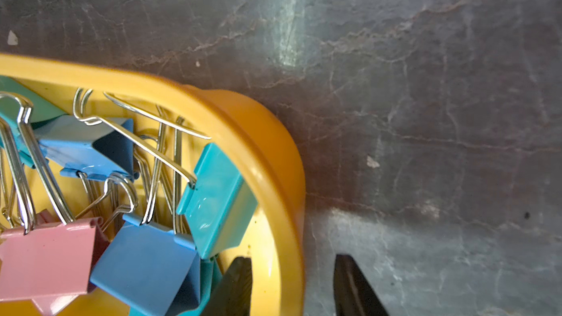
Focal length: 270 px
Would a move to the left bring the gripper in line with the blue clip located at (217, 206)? Yep
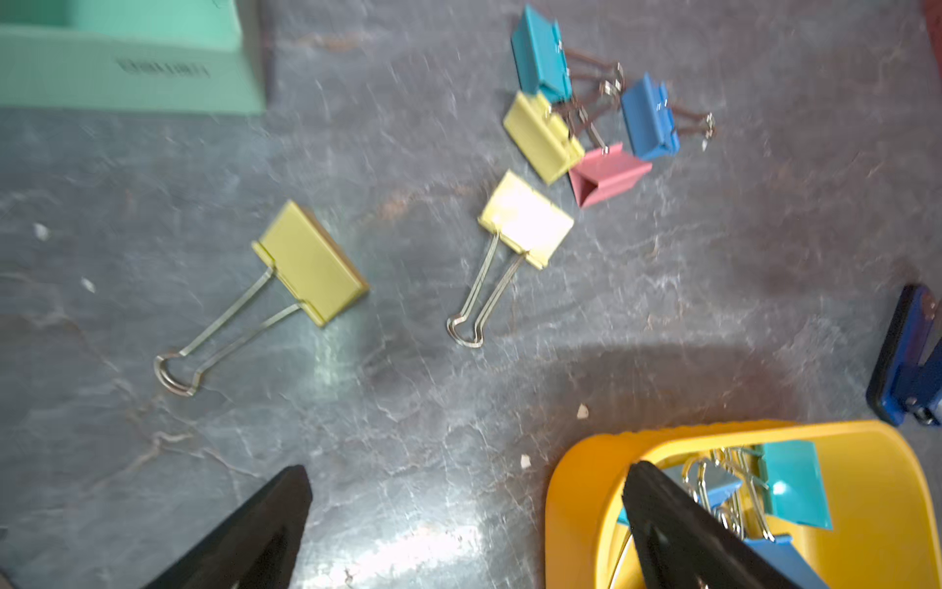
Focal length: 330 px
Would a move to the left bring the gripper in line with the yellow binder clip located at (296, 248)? Yep
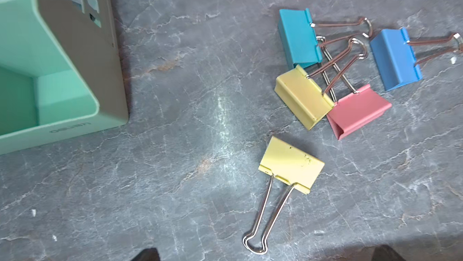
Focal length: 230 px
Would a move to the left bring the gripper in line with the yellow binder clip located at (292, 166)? Nope
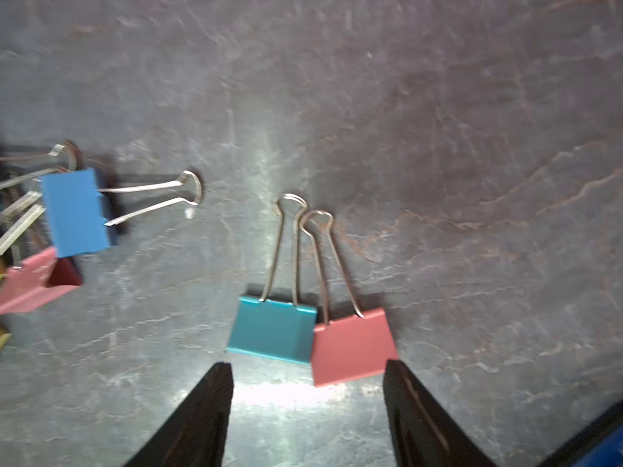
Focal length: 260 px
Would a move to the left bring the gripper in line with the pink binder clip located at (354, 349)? Nope
